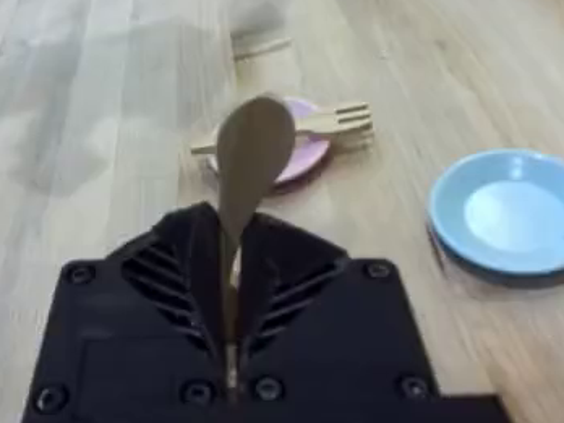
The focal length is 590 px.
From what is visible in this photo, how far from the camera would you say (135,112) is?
43.3 cm

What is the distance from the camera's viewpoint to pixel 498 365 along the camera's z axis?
0.266 metres

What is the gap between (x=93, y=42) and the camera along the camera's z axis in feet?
1.685

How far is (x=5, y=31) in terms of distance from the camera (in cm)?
56.7

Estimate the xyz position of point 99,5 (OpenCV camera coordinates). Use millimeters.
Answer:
(-180, -203, 560)

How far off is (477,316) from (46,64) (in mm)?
414

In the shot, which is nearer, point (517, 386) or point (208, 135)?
point (517, 386)

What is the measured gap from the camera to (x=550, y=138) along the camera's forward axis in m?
0.345

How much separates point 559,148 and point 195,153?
0.208m

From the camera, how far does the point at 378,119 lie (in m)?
0.380

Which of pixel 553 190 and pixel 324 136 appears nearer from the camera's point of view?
pixel 553 190

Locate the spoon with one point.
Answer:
(253,162)

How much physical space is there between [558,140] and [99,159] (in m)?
0.287

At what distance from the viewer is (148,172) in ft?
1.269

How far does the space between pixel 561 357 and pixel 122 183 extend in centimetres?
26.4

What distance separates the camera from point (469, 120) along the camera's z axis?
1.197ft

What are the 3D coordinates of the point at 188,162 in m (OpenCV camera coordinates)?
(-0.062, -0.032, 0.387)

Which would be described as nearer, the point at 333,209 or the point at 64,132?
the point at 333,209
